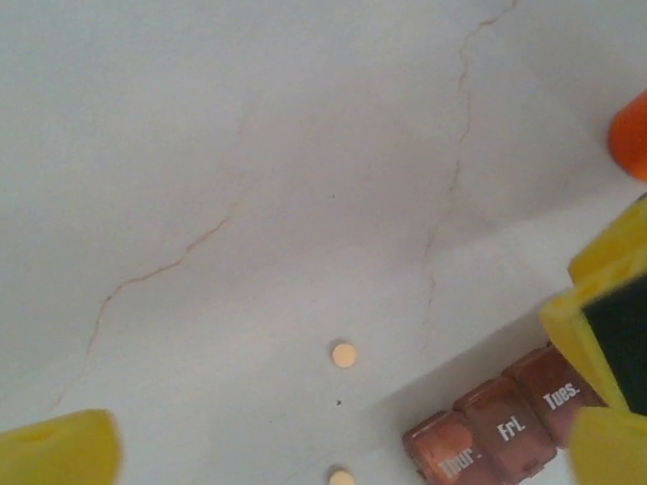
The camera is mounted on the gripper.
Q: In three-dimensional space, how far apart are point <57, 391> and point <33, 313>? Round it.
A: 0.04 m
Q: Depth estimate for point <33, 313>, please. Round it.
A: 0.22 m
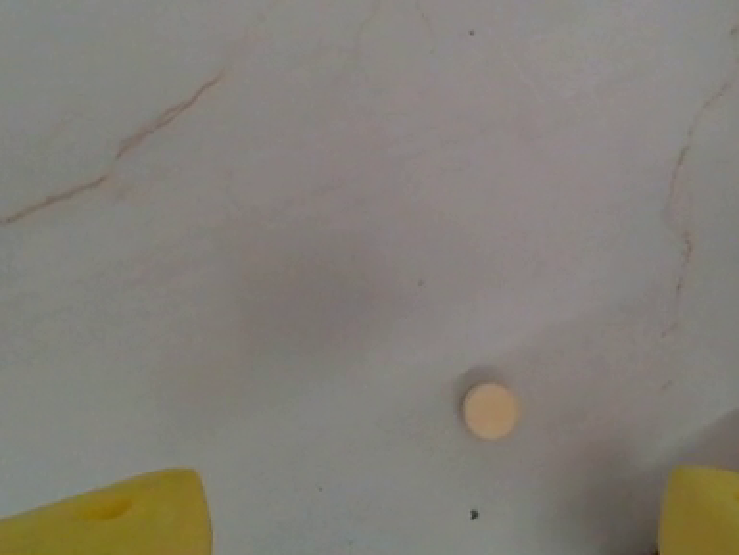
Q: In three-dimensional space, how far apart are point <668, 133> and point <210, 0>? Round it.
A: 0.10 m
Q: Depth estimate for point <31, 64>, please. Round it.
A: 0.15 m
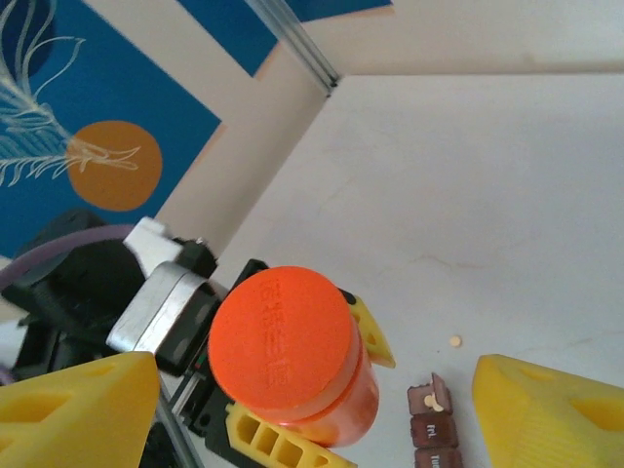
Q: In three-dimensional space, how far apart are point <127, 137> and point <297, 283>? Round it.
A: 0.66 m
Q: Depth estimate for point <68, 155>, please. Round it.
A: 0.63 m
